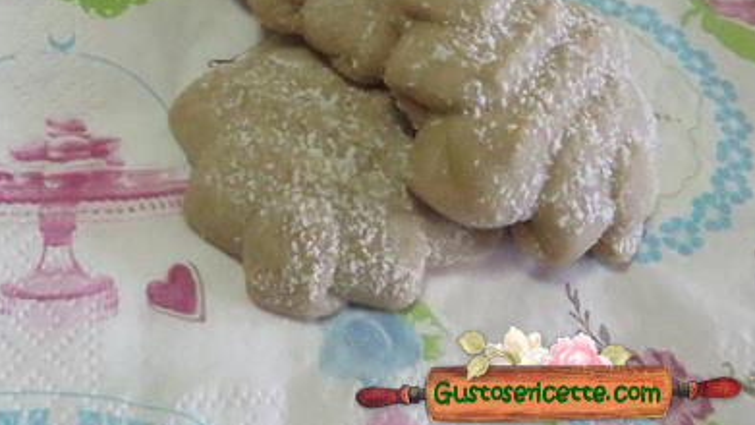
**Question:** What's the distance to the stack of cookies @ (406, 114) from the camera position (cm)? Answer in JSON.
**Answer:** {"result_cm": 29.9}

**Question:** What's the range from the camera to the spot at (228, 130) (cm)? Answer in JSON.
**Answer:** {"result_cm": 30.1}

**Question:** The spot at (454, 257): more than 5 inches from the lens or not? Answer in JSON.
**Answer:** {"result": true}

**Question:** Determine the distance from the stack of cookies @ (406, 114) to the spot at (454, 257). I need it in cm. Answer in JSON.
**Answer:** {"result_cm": 2.9}

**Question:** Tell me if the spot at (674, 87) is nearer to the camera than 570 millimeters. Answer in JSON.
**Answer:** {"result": true}

